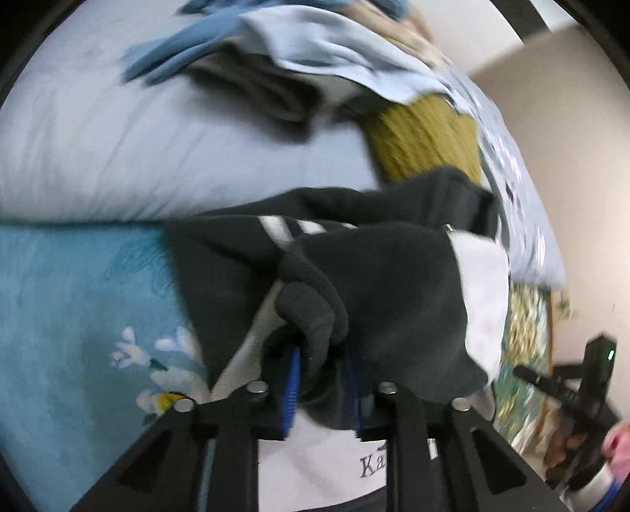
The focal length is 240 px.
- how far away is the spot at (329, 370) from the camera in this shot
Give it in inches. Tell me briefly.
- Along the camera's viewing axis, the spot at (329, 370) is 4 in out.
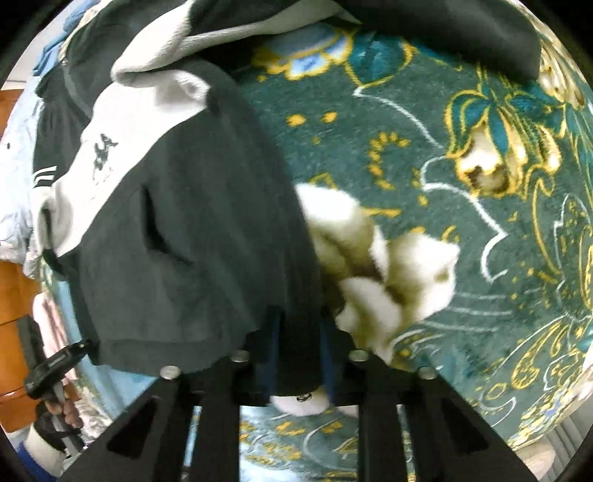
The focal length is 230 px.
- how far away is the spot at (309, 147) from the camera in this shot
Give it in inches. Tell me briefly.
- Along the camera's viewing axis, the spot at (309, 147) is 4 in out.
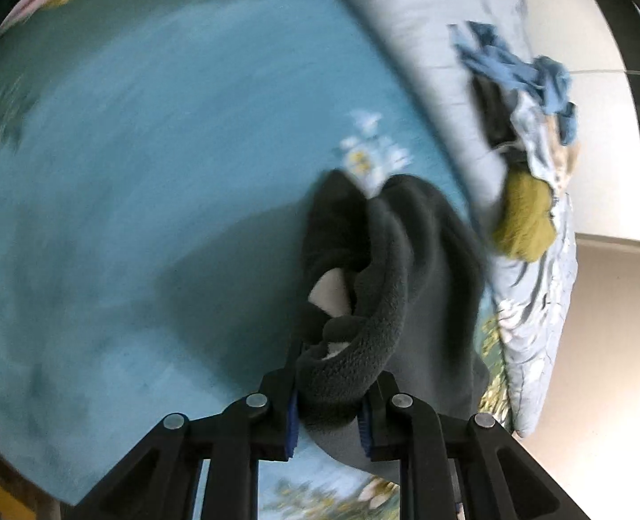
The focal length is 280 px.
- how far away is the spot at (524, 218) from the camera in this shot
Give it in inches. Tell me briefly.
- Along the camera's viewing axis, the spot at (524, 218) is 12 in out.
